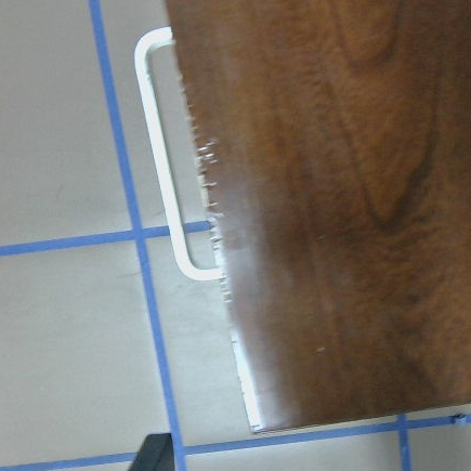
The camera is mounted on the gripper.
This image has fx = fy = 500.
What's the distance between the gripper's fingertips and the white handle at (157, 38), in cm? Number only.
43.1

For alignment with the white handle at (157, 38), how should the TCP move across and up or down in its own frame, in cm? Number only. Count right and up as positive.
(-13.4, 23.1)

